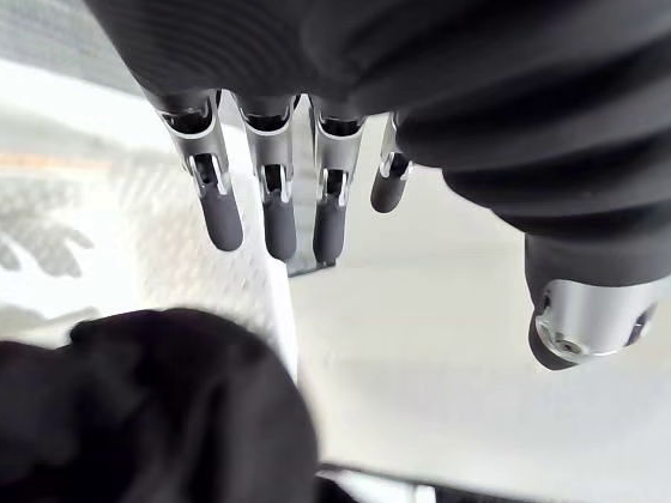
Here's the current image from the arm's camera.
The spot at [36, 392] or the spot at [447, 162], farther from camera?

The spot at [36, 392]

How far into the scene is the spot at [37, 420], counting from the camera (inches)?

~4.9 inches

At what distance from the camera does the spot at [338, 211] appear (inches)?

~5.5 inches

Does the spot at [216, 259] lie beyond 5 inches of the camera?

Yep

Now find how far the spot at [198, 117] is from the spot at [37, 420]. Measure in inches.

~4.5 inches

